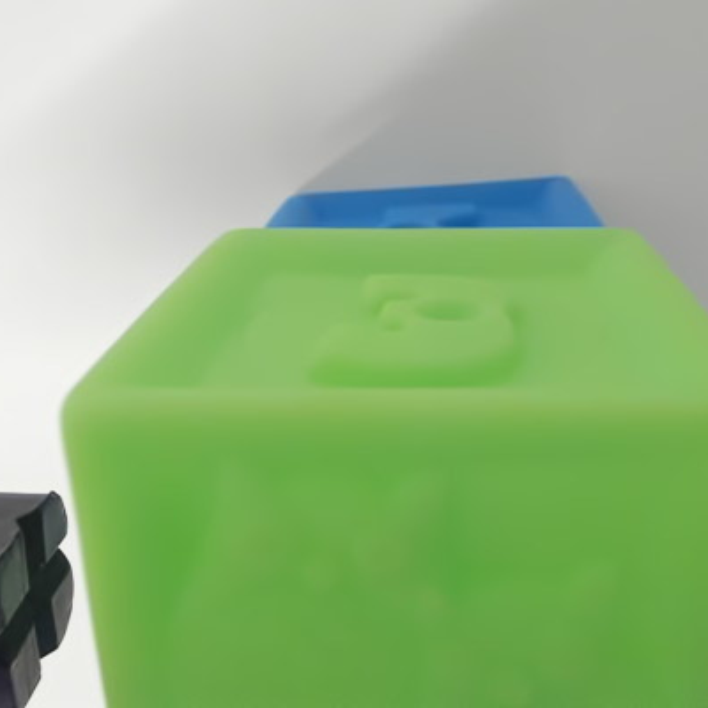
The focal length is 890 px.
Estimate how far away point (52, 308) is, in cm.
17.6
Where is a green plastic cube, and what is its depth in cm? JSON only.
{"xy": [406, 468], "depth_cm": 6.9}
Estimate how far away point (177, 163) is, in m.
0.167
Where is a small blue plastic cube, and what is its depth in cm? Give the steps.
Pixel: (544, 202)
Edge pixels: (278, 209), (586, 201)
Size in the image = √((586 - 278)² + (209 - 201)²) = 308 px
Actual size ≈ 5.6 cm
Depth = focal length × actual size / size in the image = 890 × 5.6 / 308 = 16.2 cm
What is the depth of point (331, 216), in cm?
15.5
